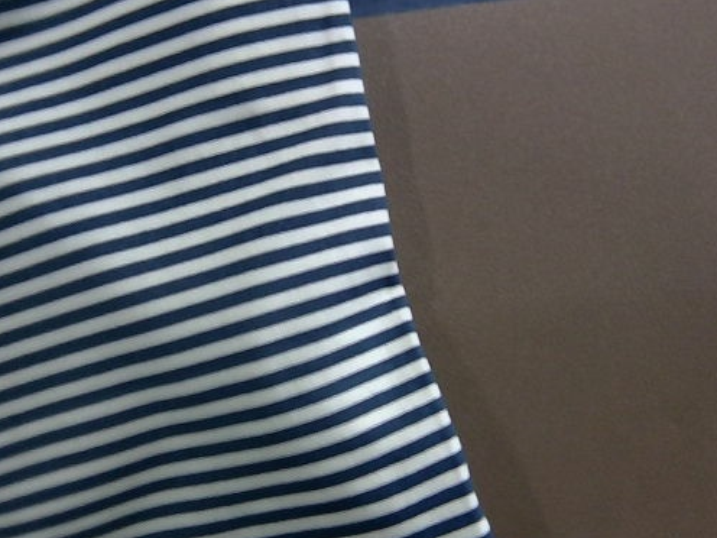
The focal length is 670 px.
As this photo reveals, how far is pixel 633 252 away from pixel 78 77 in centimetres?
14.1

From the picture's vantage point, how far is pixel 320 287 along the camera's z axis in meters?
0.154

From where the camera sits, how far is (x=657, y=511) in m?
0.167

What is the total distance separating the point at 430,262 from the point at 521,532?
0.070 metres

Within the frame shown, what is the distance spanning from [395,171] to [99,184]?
71mm

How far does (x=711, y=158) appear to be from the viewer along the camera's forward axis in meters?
0.165

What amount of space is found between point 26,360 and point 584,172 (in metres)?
0.142

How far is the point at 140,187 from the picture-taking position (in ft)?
0.515

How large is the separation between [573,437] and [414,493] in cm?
4.3

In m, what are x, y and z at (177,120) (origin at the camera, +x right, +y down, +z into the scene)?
(-0.043, -0.035, 0.156)

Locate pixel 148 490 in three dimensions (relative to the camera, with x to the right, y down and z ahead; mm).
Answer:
(-50, 53, 158)

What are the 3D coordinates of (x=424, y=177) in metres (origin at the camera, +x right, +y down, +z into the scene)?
(0.016, -0.023, 0.165)

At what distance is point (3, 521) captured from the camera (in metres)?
0.159

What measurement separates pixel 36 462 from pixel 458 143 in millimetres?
127

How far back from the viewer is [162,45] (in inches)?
6.09

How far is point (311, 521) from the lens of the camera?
0.509 ft

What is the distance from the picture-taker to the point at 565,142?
16.5 cm

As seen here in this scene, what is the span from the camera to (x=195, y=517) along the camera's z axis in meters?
0.158
